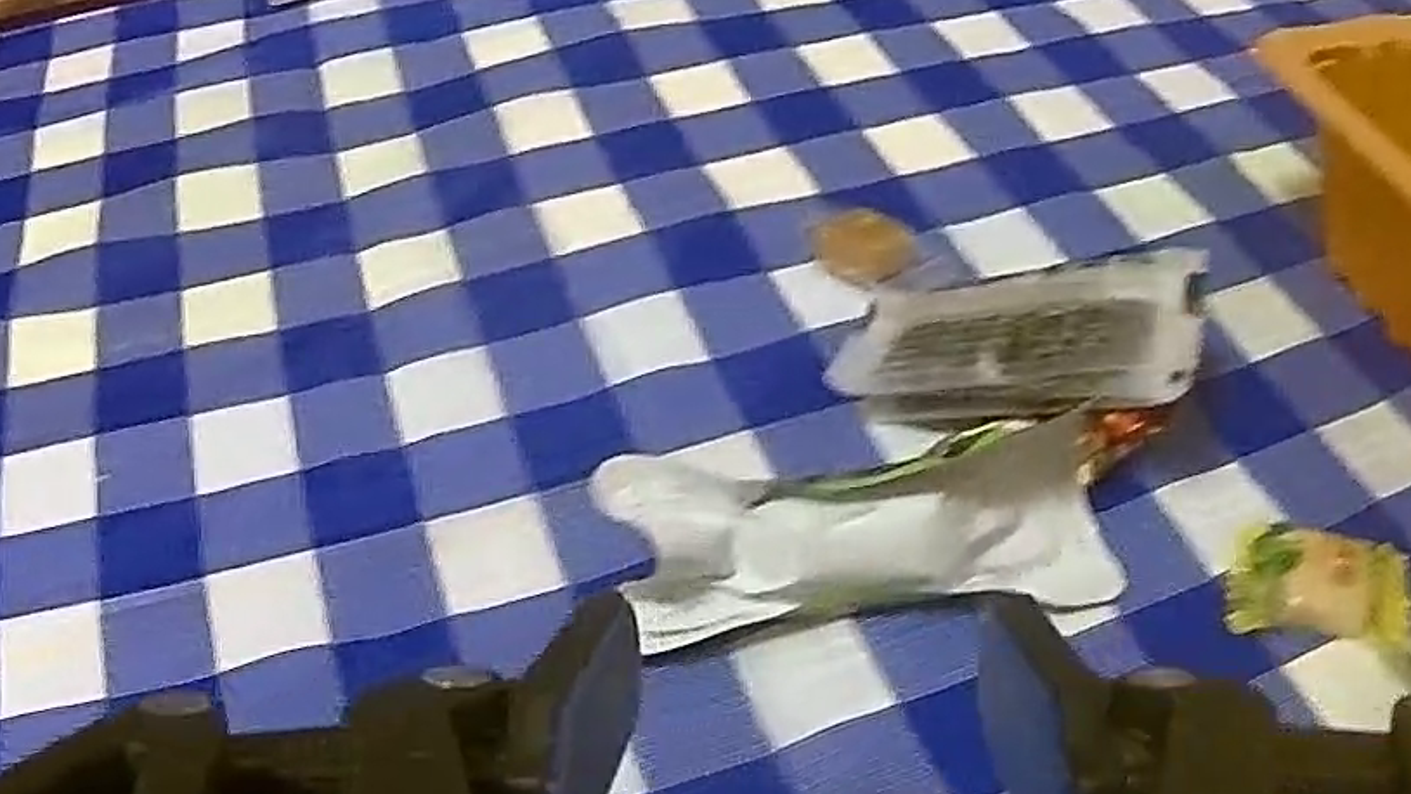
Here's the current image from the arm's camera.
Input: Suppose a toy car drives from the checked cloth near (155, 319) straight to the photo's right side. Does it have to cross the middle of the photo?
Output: yes
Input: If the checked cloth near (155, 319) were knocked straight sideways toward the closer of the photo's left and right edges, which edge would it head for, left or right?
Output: left
